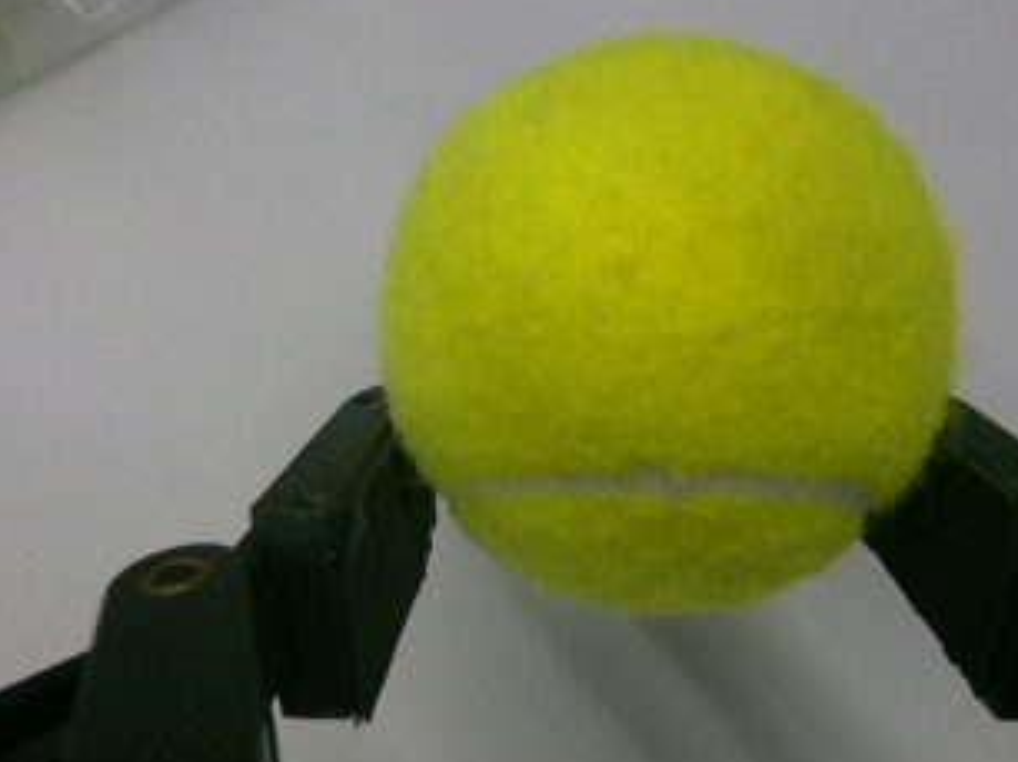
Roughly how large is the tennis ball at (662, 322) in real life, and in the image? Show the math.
Actual size ≈ 5.5 cm
Edge pixels: (380, 322), (953, 322)
Size in the image = 953 - 380 = 573 px
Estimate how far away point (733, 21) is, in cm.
21.4
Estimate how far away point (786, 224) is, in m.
0.060
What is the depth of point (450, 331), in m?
0.065
